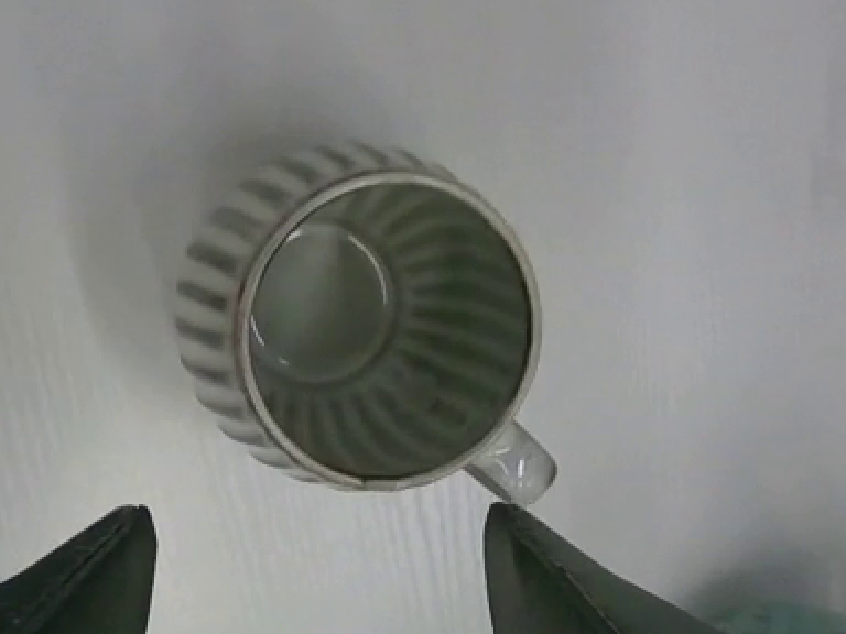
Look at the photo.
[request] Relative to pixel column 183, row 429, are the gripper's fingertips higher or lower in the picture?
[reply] Lower
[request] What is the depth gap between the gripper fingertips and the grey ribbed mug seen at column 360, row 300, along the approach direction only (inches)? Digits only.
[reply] 5.7
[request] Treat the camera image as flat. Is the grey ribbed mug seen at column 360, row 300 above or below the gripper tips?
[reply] Above
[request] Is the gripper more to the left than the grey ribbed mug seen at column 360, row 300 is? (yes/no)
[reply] Yes
